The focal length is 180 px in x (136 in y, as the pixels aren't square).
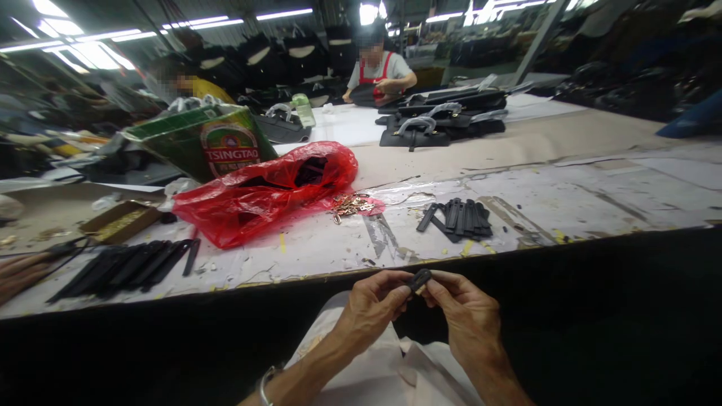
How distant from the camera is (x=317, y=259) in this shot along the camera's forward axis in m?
0.392

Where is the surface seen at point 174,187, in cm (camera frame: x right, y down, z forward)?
(-63.4, -7.6, 63.4)

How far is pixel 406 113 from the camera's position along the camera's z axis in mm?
820

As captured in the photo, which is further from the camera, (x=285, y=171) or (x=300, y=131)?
(x=300, y=131)

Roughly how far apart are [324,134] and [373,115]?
1.344 ft

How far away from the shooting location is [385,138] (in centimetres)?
79.9

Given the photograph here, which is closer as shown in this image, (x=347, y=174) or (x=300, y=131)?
(x=347, y=174)

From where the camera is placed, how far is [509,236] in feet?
1.254

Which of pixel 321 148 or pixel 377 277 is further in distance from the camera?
pixel 321 148

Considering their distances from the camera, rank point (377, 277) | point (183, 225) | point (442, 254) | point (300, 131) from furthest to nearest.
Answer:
1. point (300, 131)
2. point (183, 225)
3. point (442, 254)
4. point (377, 277)

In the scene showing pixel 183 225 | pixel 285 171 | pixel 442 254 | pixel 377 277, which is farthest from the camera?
pixel 183 225

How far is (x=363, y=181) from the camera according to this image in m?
0.602

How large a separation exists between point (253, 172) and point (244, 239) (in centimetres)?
23.1

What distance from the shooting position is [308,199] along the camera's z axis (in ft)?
1.654

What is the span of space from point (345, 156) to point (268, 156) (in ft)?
1.096

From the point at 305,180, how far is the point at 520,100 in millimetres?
1328

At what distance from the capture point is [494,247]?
0.368 metres

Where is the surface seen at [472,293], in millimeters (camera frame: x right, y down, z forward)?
(152, 151, 227)

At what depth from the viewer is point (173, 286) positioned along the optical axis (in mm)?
375

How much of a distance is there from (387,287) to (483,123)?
90.7 cm

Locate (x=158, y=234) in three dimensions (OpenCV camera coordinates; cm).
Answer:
(-52.6, 11.2, 48.4)

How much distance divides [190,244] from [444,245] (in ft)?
2.036

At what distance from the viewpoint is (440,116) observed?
75.0cm
